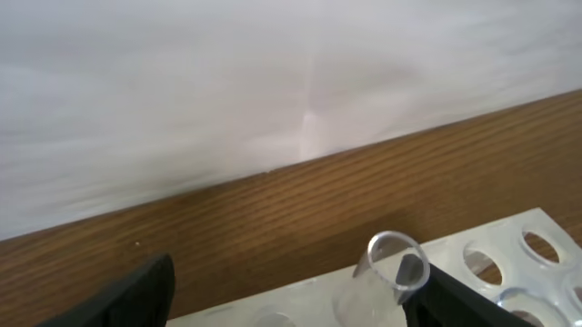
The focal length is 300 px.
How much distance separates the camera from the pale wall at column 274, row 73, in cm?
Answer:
about 20.8 centimetres
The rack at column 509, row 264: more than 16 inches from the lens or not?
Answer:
no
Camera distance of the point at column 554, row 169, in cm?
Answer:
about 28.3 centimetres
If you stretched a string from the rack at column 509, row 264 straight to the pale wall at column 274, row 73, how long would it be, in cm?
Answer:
about 22.3 centimetres
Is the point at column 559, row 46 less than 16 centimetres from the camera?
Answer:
no
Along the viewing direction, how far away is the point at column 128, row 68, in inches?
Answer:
about 6.8 inches
